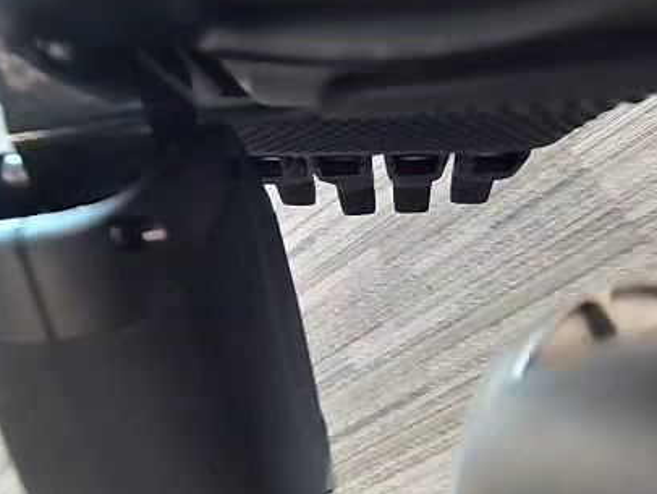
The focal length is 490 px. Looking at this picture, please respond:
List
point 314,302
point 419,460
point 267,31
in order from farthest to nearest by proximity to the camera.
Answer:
point 314,302
point 419,460
point 267,31

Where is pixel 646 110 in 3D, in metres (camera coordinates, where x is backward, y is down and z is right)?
(-0.568, -0.161, 0.377)

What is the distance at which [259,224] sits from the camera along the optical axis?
62 mm

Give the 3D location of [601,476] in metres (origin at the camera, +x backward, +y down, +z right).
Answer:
(-0.109, 0.054, 0.064)

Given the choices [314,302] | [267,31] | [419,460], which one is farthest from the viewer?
[314,302]

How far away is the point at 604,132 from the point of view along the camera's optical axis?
58.5 cm

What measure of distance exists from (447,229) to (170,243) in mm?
628

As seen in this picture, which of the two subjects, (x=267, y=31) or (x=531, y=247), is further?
(x=531, y=247)

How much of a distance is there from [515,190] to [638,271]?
0.565ft

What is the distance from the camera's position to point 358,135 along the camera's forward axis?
2.94 inches

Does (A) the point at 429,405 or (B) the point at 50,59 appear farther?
(A) the point at 429,405

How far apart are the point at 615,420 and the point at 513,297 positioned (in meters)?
0.491

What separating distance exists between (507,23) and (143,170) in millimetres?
37

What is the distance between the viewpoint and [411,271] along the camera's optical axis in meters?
0.658

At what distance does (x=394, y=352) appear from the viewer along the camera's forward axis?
640 millimetres

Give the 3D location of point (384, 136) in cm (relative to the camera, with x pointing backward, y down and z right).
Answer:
(-7.6, -1.7, 0.9)

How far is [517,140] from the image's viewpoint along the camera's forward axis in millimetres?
79

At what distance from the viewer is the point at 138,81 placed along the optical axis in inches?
1.91

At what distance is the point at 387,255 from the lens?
0.683m

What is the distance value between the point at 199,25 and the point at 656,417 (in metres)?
0.130

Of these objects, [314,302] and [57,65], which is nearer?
[57,65]

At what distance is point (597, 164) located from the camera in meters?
0.579

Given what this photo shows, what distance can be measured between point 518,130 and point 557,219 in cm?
56.8
